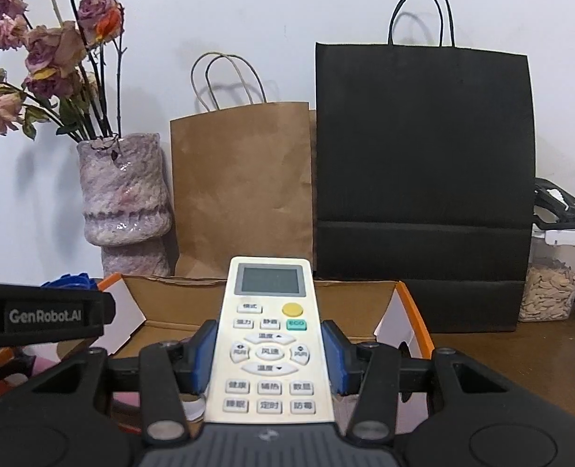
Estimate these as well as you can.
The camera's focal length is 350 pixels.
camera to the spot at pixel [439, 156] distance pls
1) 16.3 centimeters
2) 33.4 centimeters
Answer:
2) 33.4 centimeters
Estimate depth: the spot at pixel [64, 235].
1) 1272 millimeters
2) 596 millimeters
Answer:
2) 596 millimeters
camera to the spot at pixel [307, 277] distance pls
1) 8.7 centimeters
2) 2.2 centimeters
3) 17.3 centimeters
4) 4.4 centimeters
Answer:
3) 17.3 centimeters
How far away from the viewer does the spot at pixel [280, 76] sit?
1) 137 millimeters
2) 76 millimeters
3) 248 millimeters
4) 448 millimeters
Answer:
4) 448 millimeters
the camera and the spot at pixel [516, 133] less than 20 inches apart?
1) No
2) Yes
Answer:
2) Yes
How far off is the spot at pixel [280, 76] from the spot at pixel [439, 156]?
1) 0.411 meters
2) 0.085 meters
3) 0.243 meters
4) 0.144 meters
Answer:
3) 0.243 meters
